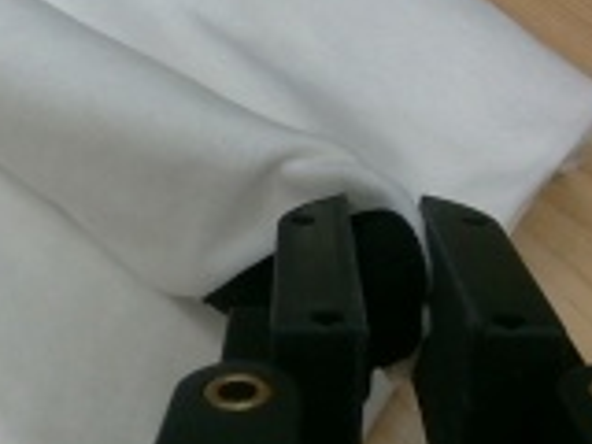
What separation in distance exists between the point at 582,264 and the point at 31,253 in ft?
0.408

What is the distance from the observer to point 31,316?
0.163m

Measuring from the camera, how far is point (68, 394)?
152mm

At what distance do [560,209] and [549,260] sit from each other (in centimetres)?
1.6

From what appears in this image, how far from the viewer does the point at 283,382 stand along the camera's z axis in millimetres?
72

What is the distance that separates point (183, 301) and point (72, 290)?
0.023 meters

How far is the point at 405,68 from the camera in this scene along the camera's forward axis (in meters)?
0.181

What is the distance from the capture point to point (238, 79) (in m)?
0.173

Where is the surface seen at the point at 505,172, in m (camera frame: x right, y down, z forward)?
(0.046, -0.011, 0.175)

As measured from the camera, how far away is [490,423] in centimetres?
7.7

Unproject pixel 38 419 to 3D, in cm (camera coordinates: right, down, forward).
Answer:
(-4.7, 3.7, 14.8)

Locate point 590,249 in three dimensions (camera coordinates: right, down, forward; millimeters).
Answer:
(70, 7, 191)

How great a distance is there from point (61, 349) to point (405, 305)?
0.088m

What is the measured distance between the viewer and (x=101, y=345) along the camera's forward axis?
0.527 feet

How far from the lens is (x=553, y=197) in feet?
0.651

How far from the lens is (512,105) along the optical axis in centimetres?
18.1
